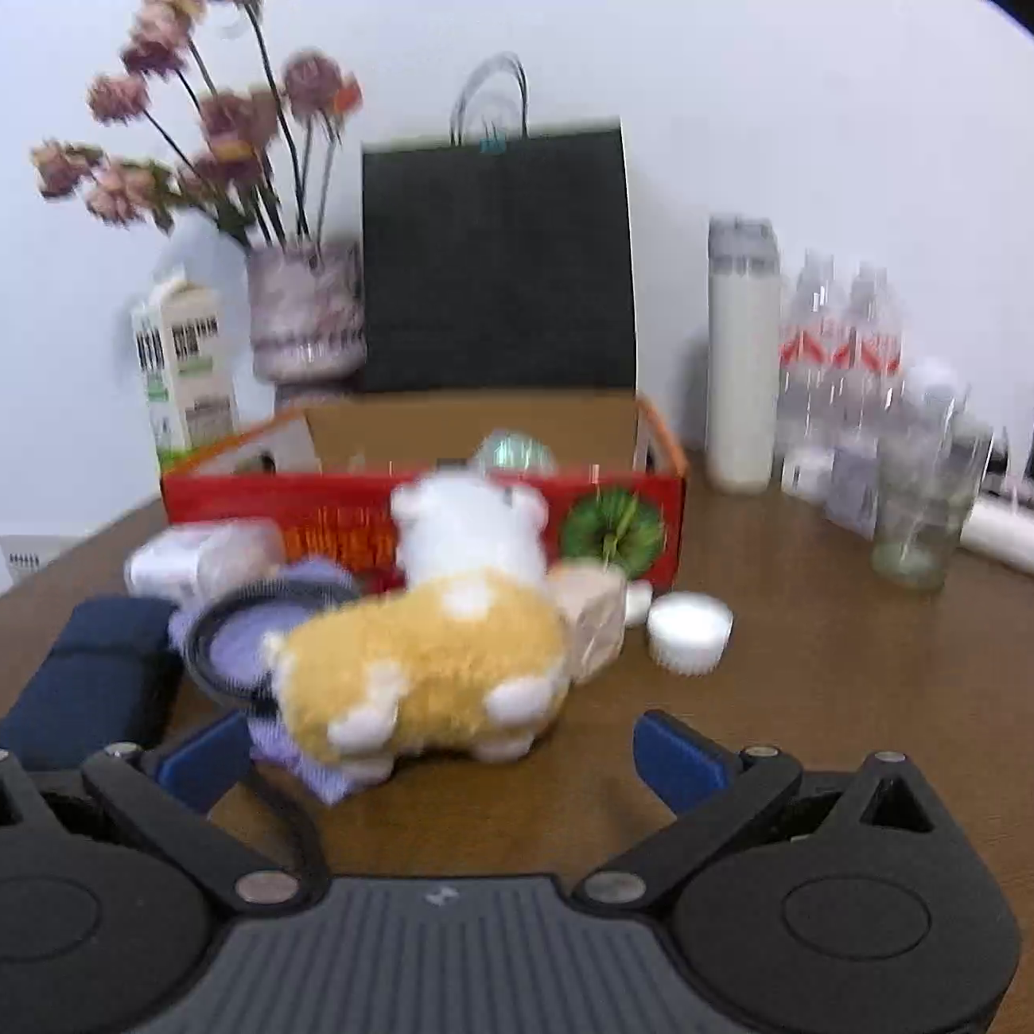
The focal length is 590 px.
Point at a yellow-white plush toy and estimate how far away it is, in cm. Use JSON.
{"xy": [452, 662], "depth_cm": 18.3}
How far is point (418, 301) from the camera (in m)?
0.51
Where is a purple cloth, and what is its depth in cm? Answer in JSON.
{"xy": [235, 647], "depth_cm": 26.5}
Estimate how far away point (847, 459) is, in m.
0.38
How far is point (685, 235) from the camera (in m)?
0.50
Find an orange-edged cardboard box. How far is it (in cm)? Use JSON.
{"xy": [399, 432], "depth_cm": 51.5}
